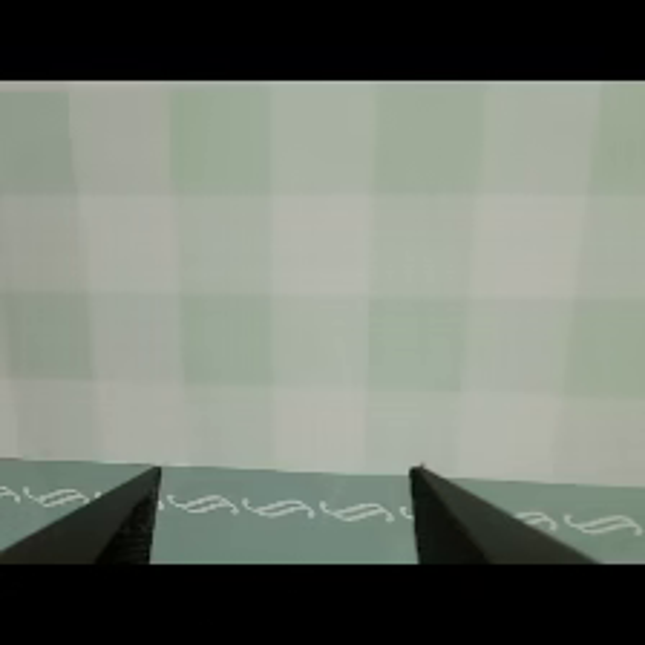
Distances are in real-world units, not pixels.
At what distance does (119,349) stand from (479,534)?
0.629 ft

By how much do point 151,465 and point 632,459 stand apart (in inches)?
8.35

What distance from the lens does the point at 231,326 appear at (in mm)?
285

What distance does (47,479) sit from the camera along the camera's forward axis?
1.047ft

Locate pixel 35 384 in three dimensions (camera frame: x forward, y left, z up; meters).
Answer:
(0.304, 0.113, -0.012)

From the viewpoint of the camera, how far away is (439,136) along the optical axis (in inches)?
9.90

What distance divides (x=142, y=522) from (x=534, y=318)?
0.584 ft

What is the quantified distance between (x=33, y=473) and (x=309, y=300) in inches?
6.28

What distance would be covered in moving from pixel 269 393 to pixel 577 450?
135 mm

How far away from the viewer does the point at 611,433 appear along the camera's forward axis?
0.279 metres

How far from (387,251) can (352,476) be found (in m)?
0.103

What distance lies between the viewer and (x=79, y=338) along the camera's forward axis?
0.967ft

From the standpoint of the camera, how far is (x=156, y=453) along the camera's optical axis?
1.011ft

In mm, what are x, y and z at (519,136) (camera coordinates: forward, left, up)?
(249, -90, 83)

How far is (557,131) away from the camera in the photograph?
9.71 inches

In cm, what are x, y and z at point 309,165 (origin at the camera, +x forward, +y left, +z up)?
(26.1, -1.2, 7.6)

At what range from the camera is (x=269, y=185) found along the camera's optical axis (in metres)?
0.265

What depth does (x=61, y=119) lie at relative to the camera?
0.873ft
